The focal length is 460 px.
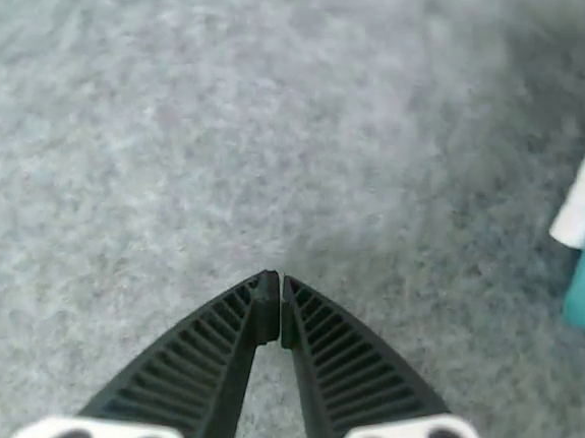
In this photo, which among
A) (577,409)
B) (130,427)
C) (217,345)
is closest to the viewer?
(130,427)

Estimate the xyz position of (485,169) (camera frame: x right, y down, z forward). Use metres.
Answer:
(0.058, -0.015, 0.136)

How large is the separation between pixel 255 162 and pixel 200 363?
66mm

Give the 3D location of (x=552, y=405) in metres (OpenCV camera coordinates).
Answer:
(0.074, 0.054, 0.130)

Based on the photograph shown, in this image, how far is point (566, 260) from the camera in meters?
0.13

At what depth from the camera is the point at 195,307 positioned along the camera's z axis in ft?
0.46

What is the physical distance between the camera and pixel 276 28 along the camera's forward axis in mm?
144

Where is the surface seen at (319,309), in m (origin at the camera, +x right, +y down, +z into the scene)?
(0.007, 0.022, 0.112)

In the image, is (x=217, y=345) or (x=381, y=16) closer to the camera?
(x=217, y=345)

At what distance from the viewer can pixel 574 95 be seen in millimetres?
136

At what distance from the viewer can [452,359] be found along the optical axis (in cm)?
13.2

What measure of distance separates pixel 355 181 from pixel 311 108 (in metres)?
0.03

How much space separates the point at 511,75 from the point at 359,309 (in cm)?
8.5

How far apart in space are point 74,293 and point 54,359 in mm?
20

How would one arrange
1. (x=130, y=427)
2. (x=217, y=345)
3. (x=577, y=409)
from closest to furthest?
(x=130, y=427), (x=217, y=345), (x=577, y=409)

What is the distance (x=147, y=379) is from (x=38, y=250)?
7.7 centimetres

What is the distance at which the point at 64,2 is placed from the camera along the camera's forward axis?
0.15 m

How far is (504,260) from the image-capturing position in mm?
133

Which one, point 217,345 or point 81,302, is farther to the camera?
point 81,302

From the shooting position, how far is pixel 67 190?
144mm

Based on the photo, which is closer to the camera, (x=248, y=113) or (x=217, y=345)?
(x=217, y=345)

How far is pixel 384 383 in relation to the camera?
0.295 ft

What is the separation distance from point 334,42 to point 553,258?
0.09 metres
